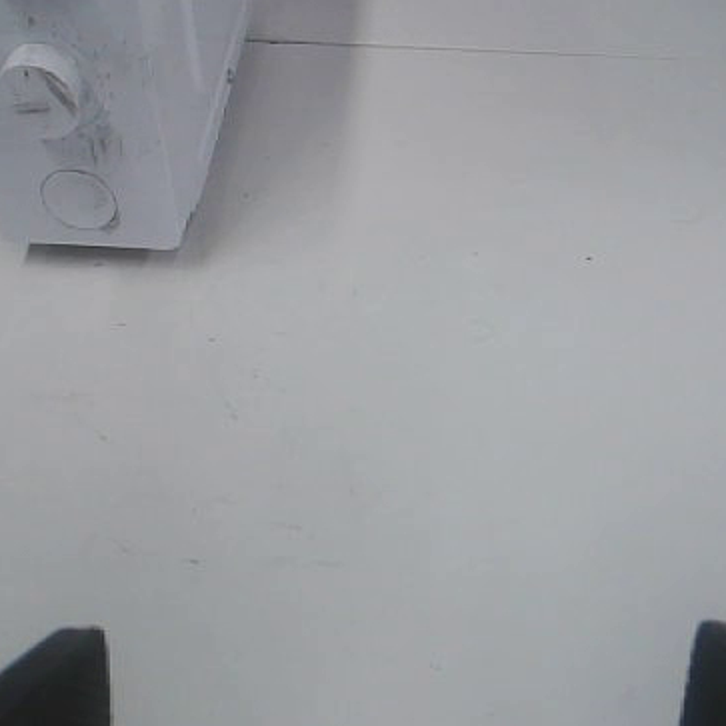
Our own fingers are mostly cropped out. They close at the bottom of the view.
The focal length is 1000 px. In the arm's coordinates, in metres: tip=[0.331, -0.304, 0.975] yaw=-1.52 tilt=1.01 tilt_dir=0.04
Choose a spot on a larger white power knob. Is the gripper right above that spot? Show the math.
Larger white power knob: at (41, 91)
Spot straight below the gripper: below the image
Error right in the image ≈ -0.144 m
Error up in the image ≈ 0.332 m
Image right, in the arm's axes = (cos(yaw), sin(yaw)) = (cos(-1.52), sin(-1.52)) = (0.051, -0.999)
Image up, in the arm's axes = (-sin(yaw), cos(yaw)) = (0.999, 0.051)
Move = error right × image right + error up × image up = -0.144 × (0.051, -0.999) + 0.332 × (0.999, 0.051) = (0.324, 0.161) m
New position = tip + move = (0.331, -0.304) + (0.324, 0.161) = (0.655, -0.143) m
Length of the move = √(0.324² + 0.161²) = 0.362 m
Lined up (within 0.02 m)? 0.362 ≥ 0.02, so no
